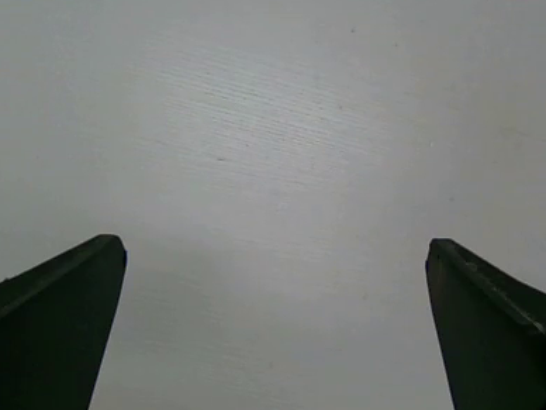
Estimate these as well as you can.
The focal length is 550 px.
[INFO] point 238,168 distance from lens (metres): 0.472
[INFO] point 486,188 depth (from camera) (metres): 0.507
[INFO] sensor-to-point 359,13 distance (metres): 0.497
